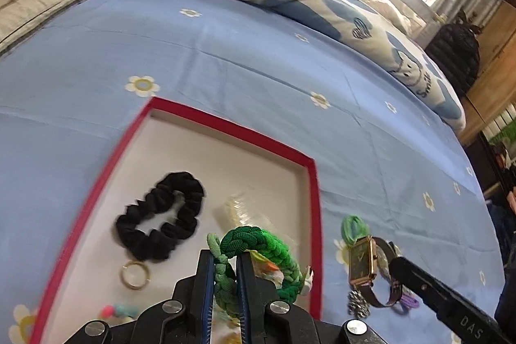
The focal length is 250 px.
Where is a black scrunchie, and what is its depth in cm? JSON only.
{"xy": [157, 245], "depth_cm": 18.8}
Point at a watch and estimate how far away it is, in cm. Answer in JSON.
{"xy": [364, 251], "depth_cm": 16.5}
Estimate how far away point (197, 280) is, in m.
0.093
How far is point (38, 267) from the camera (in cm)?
15.7
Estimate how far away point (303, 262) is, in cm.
24.1
